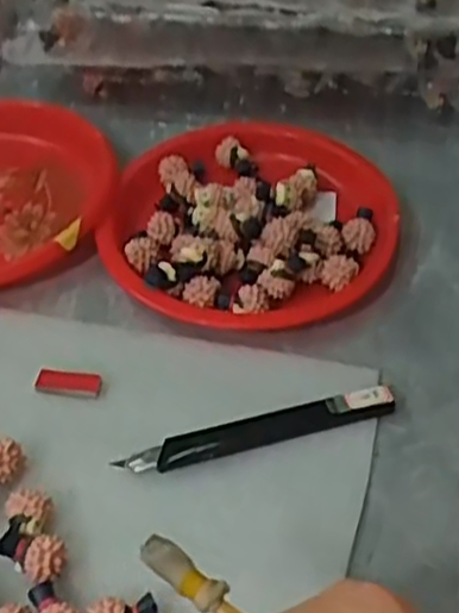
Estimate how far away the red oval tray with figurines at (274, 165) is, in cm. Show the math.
Endpoints: (97, 227), (401, 225)
True size ≈ 18.7 cm
Size in pixels = √((401 − 97)² + (227 − 225)²) = 304 px
Focal length ≈ 800 px
Depth = focal length × true size ÷ size in pixels = 800 × 18.7 ÷ 304 = 49.2 cm
